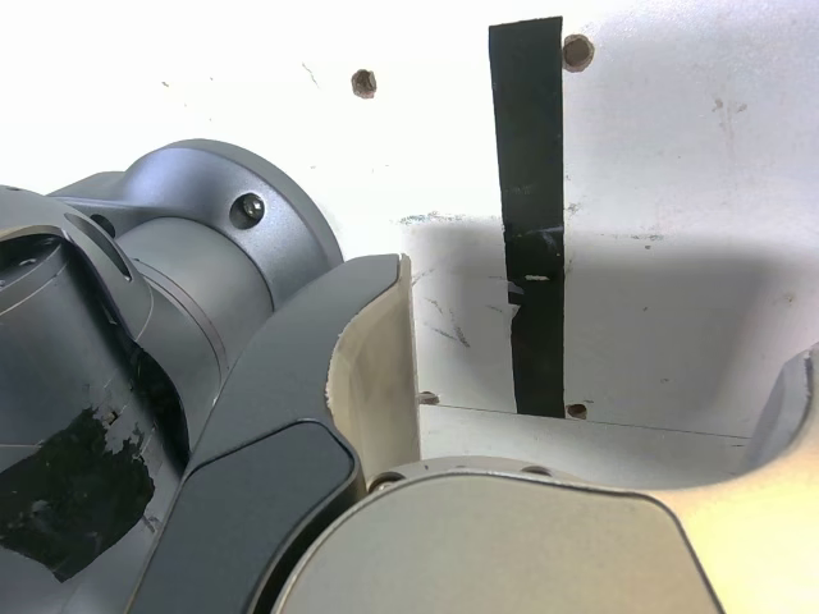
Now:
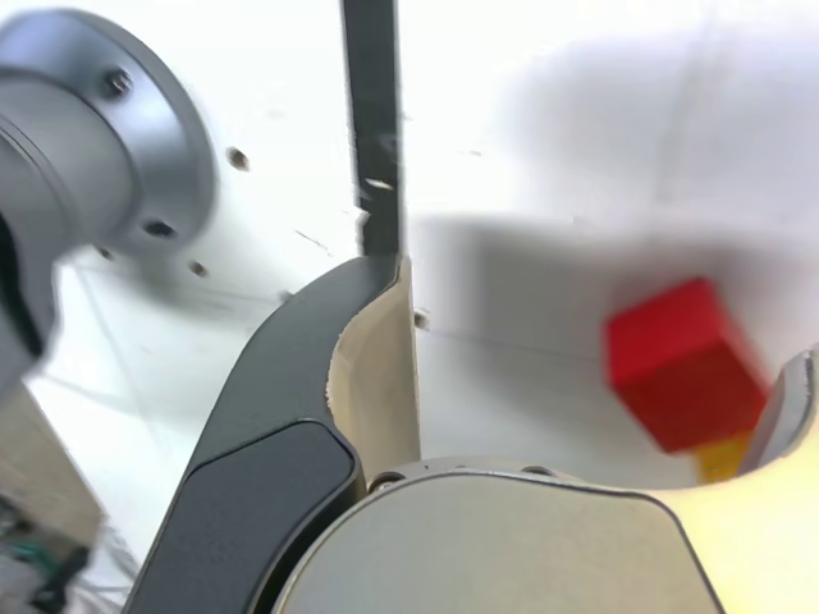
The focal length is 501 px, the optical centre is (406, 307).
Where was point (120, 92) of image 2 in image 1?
[255, 220]
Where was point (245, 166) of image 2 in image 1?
hidden
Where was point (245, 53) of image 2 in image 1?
[383, 159]
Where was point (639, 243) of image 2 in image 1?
out of view
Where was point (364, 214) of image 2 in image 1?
[520, 309]
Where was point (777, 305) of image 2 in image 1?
out of view
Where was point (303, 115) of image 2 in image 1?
[451, 215]
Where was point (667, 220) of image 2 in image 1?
out of view
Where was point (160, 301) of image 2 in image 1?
hidden
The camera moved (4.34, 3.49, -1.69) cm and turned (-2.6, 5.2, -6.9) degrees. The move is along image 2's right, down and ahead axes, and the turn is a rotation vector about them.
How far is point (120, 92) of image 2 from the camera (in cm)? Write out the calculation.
Match in image 1: (255, 220)
Lens distortion: small
With the camera's turn undone = (255, 220) rotated by (2.6, -5.2, 6.9) degrees = (216, 172)
Parallax in x = 216 - 120 = 96 px
Pixels from centre = 216 - 406 = -190 px
Depth = (focal length · move right - pixels from centre · move ahead) / parallax = (501 · 4.34 - (-190) · (-1.69)) / 96 = (2174.34 - 321.1) / 96 = 1853.24 / 96 = 19.3 cm
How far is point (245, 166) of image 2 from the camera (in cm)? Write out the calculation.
Match in image 1: hidden, so can't triangulate
Estimated depth ≈ 21.2 cm
